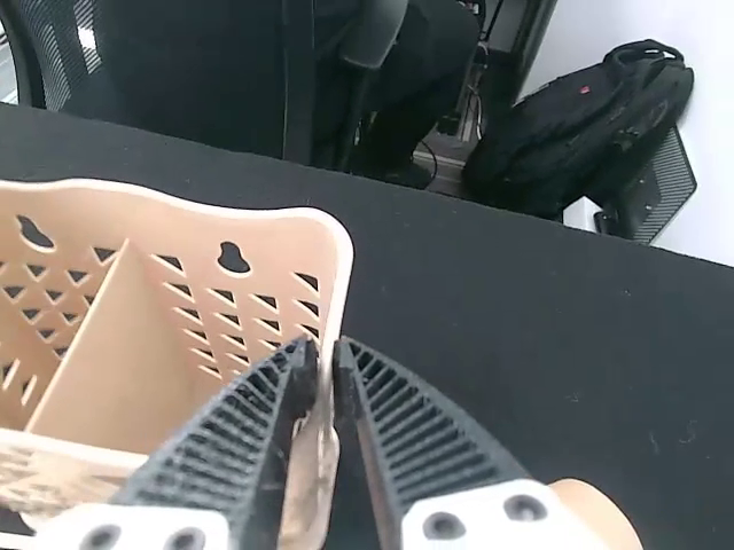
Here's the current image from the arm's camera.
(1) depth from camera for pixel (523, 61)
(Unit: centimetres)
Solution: 105.4 centimetres or so.
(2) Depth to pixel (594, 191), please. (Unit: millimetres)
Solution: Maybe 788 millimetres.
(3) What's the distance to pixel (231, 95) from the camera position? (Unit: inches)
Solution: That's 24.4 inches.
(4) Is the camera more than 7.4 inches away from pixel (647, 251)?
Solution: yep
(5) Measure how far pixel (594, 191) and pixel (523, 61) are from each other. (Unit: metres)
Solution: My estimate is 0.403 metres.
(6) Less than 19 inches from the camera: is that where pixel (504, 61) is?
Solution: nope
